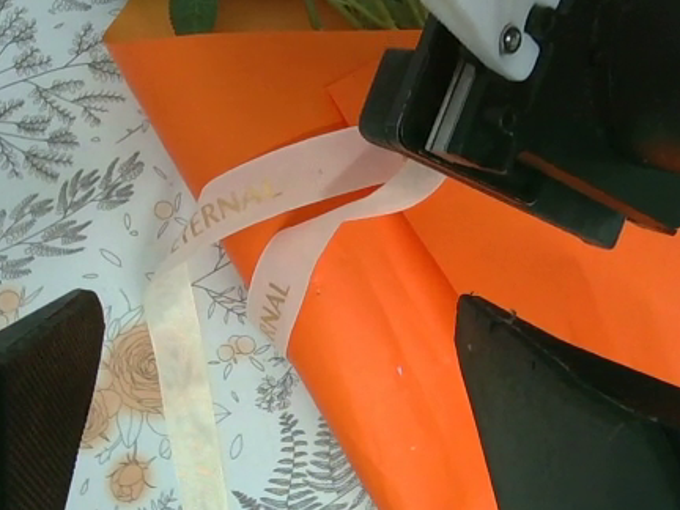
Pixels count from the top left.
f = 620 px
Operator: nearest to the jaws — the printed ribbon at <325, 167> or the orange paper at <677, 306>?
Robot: The printed ribbon.
